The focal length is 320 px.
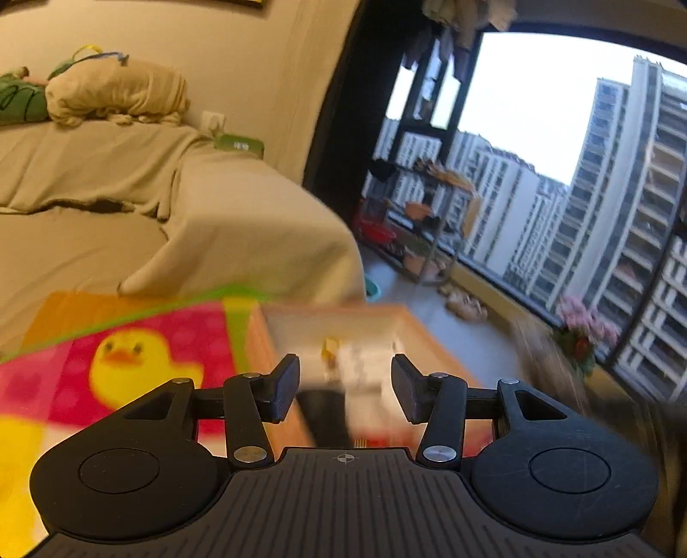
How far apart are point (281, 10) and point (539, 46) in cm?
224.2

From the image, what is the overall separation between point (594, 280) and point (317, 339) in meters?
2.35

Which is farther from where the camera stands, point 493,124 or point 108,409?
point 493,124

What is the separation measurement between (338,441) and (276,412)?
6.61 inches

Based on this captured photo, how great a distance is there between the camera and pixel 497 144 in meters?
2.41

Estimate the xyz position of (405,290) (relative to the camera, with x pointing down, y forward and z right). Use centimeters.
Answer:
(4.0, 220.1, 40.2)

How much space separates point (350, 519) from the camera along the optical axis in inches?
1.73

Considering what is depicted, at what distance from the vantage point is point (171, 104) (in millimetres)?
762

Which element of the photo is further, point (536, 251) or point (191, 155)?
point (536, 251)

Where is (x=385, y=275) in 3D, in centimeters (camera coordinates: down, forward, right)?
(-7.0, 234.9, 28.2)

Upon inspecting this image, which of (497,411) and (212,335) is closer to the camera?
(497,411)

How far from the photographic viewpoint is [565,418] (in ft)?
0.21

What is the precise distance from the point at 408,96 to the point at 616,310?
2839mm

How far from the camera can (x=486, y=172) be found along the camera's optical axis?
2.54m

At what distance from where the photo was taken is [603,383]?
1415 millimetres

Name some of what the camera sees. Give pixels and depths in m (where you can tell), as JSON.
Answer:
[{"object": "duck-print mat", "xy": [128, 360], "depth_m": 0.271}, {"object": "orange-walled open box", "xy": [275, 343]}, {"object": "metal rack", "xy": [421, 214], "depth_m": 2.505}, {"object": "beige-covered sofa", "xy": [128, 180], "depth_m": 0.767}, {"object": "pillow", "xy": [115, 92], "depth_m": 0.633}]

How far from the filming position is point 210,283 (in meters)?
0.42

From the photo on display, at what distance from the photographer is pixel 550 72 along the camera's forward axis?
1.79 metres
